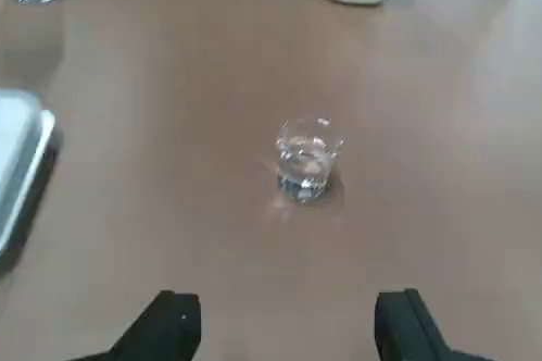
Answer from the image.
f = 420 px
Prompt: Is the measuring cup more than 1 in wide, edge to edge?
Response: Yes

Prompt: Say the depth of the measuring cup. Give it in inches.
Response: 14.3 in

